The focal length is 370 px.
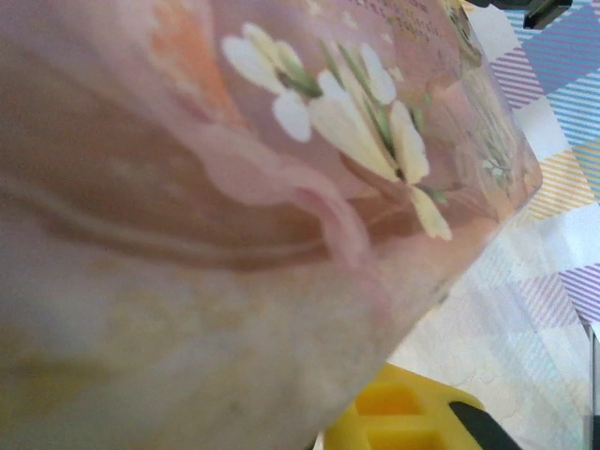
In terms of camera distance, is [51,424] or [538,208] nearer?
[51,424]

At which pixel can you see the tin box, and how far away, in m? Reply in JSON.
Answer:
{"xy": [235, 235], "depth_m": 0.052}

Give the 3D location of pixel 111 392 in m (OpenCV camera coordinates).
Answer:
(-0.020, 0.018, 0.040)

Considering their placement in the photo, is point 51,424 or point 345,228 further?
point 345,228

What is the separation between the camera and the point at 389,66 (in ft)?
0.298

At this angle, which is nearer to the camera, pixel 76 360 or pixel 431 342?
pixel 76 360

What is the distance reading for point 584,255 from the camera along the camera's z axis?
1.823ft

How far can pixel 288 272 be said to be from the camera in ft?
0.182

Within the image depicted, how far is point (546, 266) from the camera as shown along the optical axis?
1.589ft

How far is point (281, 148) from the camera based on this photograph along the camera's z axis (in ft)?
0.197

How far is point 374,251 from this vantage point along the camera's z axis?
66mm

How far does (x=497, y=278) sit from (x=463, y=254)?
285mm

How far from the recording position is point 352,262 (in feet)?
0.205

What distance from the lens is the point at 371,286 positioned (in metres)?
0.064

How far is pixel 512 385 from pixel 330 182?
0.284 meters

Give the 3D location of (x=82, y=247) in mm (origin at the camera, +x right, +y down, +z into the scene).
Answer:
(-24, 2, 42)

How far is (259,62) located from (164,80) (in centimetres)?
1.8

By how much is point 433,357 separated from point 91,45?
210mm
